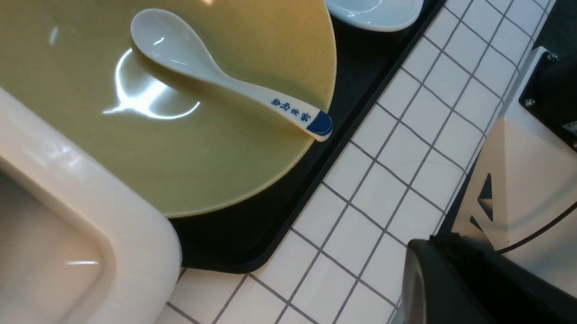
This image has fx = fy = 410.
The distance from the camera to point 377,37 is 0.382 m.
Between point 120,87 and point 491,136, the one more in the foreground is point 120,87.
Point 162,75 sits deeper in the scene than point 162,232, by 0.143 m.
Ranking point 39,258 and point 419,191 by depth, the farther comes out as point 419,191.
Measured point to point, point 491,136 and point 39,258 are 0.400 m apart.
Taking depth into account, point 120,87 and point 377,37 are 0.231 m apart.
